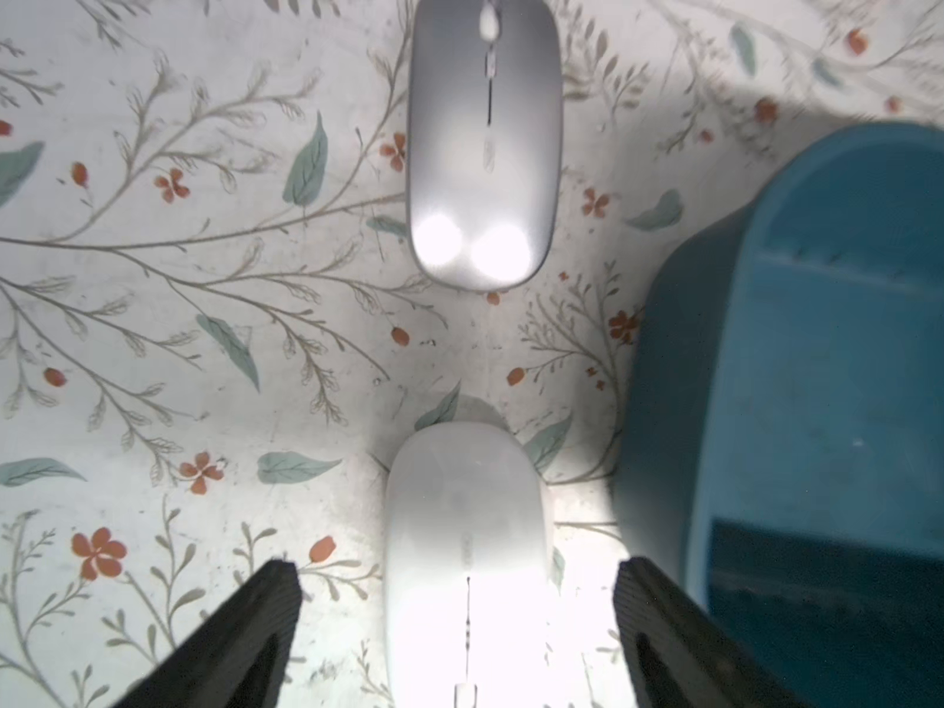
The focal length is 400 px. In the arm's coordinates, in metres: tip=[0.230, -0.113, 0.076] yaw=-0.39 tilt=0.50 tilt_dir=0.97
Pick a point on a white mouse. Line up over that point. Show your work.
White mouse: pixel (465, 497)
Where the gripper would land: (436, 513)
Error right in the image ~ 0.010 m
Error up in the image ~ 0.004 m
Image right, in the arm's axes = (cos(yaw), sin(yaw)) = (cos(-0.39), sin(-0.39)) = (0.925, -0.380)
Image up, in the arm's axes = (-sin(yaw), cos(yaw)) = (0.380, 0.925)
Move = error right * image right + error up * image up = 0.010 * (0.925, -0.380) + 0.004 * (0.380, 0.925) = (0.011, 0.000) m
New position = tip + move = (0.230, -0.113) + (0.011, 0.000) = (0.241, -0.113) m
Length of the move = sqrt(0.011**2 + 0.000**2) = 0.011 m
Lined up to begin with (within 0.02 m)? 0.011 < 0.02, so yes
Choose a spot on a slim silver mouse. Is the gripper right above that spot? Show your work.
Slim silver mouse: pixel (485, 82)
Where the gripper would land: (436, 513)
Error right in the image ~ 0.018 m
Error up in the image ~ 0.140 m
Image right, in the arm's axes = (cos(yaw), sin(yaw)) = (cos(-0.39), sin(-0.39)) = (0.925, -0.380)
Image up, in the arm's axes = (-sin(yaw), cos(yaw)) = (0.380, 0.925)
Move = error right * image right + error up * image up = 0.018 * (0.925, -0.380) + 0.140 * (0.380, 0.925) = (0.070, 0.123) m
New position = tip + move = (0.230, -0.113) + (0.070, 0.123) = (0.300, 0.010) m
Length of the move = sqrt(0.070**2 + 0.123**2) = 0.142 m
Lined up (within 0.02 m)? 0.142 >= 0.02, so no
